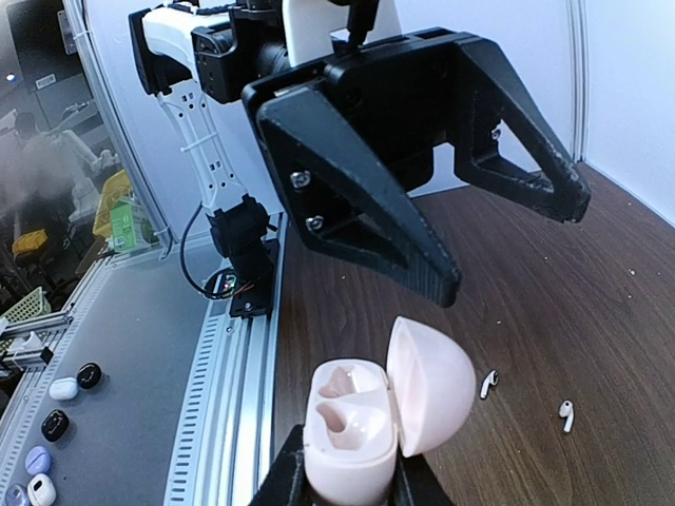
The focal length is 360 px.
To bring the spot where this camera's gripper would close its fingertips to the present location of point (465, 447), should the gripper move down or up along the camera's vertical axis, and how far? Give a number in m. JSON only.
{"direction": "down", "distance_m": 0.137}

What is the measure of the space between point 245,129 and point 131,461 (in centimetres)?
60.3

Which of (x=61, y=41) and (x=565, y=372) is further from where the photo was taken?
(x=61, y=41)

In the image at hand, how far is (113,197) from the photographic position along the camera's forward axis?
88.0 cm

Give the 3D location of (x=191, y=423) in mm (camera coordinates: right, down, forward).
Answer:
(-187, 214, 381)

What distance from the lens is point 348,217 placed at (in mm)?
138

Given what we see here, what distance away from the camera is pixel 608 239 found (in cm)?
47.3

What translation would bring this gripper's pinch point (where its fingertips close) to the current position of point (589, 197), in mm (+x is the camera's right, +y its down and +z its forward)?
(80, -72, 6)

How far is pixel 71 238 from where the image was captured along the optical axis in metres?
2.774

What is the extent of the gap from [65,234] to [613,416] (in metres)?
3.866

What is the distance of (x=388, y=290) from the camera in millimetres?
509

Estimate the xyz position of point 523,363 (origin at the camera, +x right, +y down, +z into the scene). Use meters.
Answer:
(0.205, 0.127, 0.357)

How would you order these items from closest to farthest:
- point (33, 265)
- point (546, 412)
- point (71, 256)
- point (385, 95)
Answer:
point (385, 95) < point (546, 412) < point (33, 265) < point (71, 256)

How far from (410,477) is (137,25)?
1.574 ft

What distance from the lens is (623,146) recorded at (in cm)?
56.9

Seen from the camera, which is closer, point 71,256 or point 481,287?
point 481,287

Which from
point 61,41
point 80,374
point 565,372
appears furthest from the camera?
point 61,41

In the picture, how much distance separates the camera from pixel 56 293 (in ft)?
7.714

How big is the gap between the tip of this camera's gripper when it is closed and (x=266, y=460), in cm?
30.1

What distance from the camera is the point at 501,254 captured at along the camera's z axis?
514 mm

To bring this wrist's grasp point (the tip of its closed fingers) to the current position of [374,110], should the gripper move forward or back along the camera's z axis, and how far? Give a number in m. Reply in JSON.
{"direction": "forward", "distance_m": 0.038}

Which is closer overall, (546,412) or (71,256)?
(546,412)

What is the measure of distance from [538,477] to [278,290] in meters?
0.447

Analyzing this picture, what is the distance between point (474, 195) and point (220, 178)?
1.550 ft

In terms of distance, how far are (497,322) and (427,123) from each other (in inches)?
13.49

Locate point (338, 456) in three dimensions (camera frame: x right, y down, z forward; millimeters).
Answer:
(-1, 41, 63)

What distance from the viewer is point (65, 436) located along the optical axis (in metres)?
0.374
